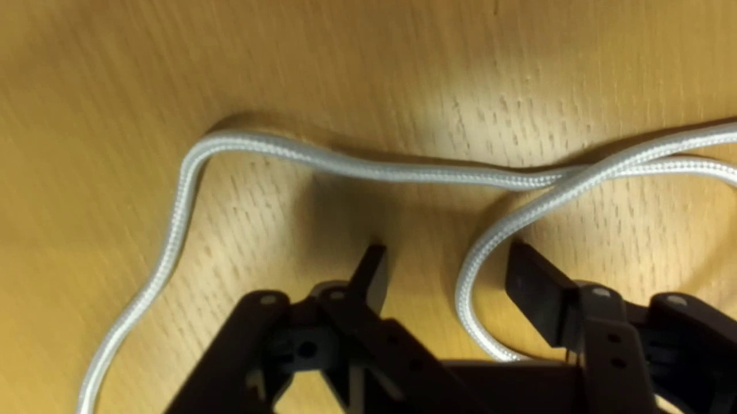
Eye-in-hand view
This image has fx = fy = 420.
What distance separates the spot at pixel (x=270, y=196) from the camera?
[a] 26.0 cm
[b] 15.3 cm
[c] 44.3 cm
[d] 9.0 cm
[b]
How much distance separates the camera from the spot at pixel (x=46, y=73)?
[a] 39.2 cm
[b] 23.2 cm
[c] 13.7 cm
[c]
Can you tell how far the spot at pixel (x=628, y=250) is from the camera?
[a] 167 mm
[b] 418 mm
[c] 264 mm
[a]
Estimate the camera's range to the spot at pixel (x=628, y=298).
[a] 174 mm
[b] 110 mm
[a]
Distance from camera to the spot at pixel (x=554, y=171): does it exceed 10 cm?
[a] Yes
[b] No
[a]
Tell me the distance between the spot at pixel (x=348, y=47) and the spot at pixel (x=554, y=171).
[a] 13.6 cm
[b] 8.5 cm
[b]
